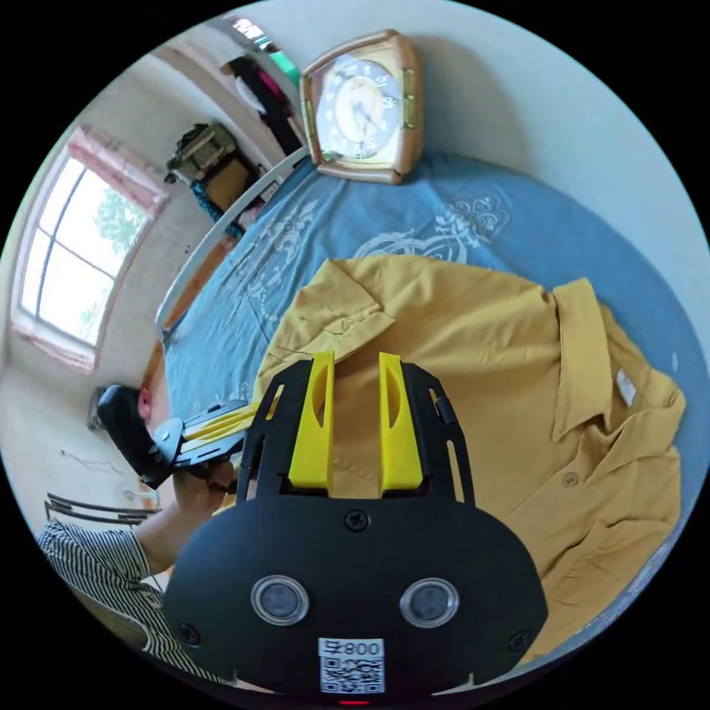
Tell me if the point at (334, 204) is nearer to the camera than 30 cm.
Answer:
No
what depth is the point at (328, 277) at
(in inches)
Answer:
11.9 in
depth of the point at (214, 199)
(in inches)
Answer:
47.1 in
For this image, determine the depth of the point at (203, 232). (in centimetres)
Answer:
175.6 cm
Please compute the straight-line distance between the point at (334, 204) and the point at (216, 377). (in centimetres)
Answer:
48.4 cm
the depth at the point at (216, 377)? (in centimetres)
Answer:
40.9 cm
